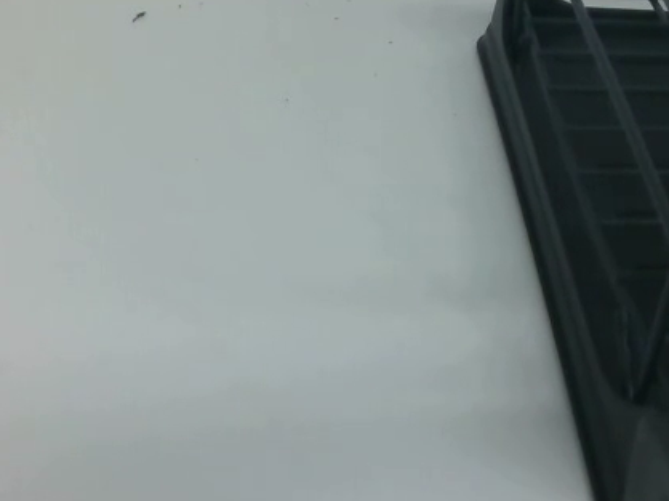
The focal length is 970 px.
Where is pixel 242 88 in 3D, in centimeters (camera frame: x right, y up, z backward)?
(-4.2, 7.4, -44.6)

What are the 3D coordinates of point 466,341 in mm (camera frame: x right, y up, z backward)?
(46, -32, -335)

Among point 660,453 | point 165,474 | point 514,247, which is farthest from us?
point 514,247

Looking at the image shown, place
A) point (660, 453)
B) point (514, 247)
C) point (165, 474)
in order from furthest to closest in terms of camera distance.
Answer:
point (514, 247) > point (165, 474) > point (660, 453)

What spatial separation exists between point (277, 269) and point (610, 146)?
16.0 centimetres

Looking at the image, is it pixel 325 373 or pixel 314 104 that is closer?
pixel 325 373

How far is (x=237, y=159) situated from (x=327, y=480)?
0.536 ft

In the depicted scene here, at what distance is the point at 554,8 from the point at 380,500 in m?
0.291

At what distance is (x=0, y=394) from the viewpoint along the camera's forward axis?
307mm

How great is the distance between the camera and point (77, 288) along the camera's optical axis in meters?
0.343

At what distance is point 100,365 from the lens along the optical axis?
1.042 ft

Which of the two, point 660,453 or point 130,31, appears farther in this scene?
point 130,31

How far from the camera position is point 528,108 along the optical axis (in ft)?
1.367

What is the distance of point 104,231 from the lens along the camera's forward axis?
1.205 ft

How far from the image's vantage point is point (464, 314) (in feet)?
1.132

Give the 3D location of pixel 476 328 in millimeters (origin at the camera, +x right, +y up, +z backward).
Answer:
(50, -28, -340)

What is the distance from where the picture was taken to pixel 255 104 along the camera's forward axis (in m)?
0.437

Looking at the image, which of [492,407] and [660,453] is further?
[492,407]

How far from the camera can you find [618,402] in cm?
29.4

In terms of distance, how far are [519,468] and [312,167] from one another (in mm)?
162

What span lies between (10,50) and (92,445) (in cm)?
23.8

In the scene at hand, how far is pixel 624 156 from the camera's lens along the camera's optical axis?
0.412 metres

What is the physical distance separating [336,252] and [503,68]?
0.138 m
